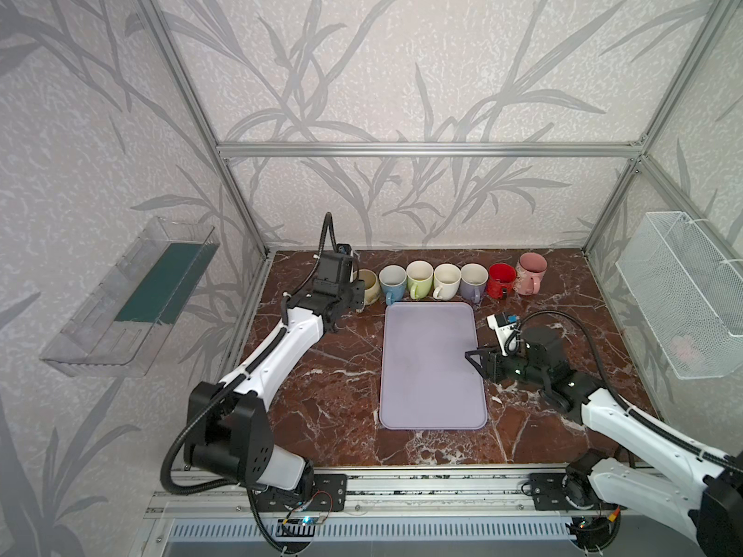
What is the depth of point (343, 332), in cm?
102.1
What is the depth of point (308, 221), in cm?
118.8
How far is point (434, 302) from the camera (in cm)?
108.5
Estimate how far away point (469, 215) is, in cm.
118.3
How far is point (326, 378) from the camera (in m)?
0.93
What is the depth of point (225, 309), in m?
1.05
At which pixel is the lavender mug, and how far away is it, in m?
(474, 276), 1.079 m
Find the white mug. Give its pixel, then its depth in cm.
(446, 276), 107.6 cm
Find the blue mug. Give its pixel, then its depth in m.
(393, 278), 1.055 m
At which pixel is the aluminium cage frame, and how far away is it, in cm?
(225, 150), 95.9 cm
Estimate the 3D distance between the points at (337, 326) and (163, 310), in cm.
48.0
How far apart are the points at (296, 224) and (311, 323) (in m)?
0.72
